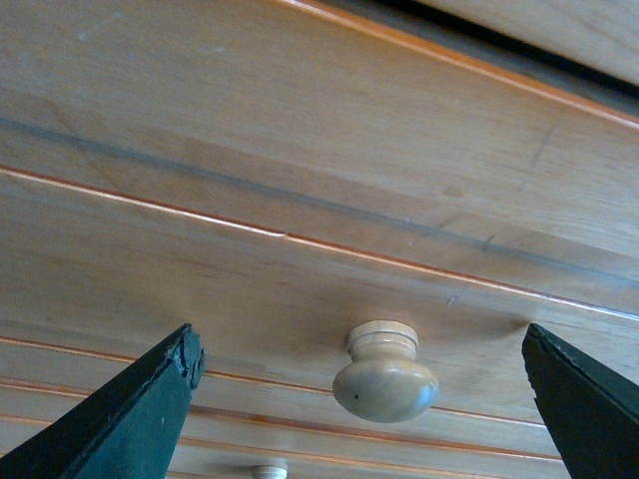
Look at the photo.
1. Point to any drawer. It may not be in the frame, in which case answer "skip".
<301, 150>
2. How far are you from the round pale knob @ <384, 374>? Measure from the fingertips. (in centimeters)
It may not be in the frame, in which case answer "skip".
1.5
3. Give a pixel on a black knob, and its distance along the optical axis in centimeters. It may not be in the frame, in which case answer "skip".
skip
